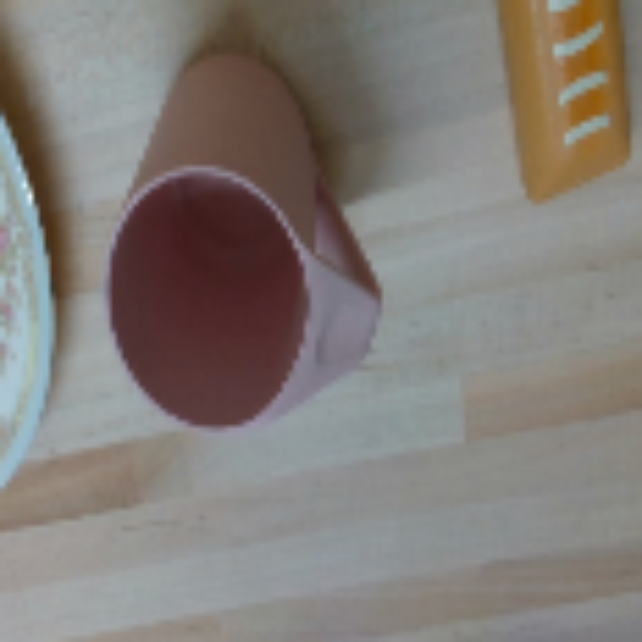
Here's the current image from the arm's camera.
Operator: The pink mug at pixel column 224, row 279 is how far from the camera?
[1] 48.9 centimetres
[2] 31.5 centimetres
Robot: 2
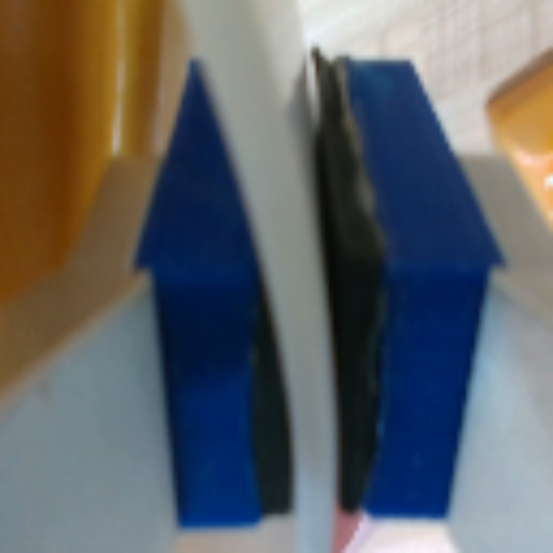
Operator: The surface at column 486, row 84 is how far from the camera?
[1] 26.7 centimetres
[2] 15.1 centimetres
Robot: 1
